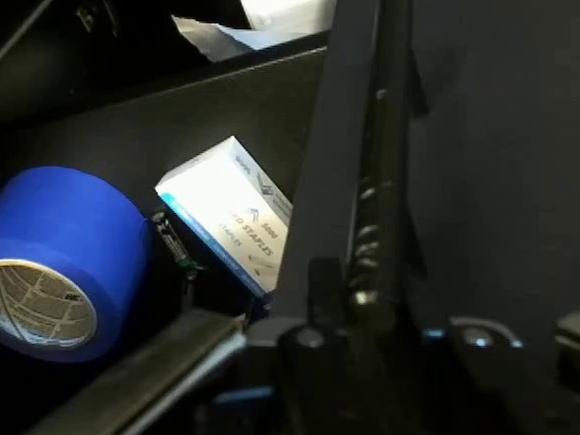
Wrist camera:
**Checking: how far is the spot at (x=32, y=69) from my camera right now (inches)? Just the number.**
24.0

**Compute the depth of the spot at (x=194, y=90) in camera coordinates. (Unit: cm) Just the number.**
42.9

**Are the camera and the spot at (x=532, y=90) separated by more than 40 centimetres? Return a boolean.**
false

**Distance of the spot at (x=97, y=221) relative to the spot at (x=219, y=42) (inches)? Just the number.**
12.3

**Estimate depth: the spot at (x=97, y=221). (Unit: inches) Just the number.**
17.8

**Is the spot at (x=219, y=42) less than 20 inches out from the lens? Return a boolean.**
false

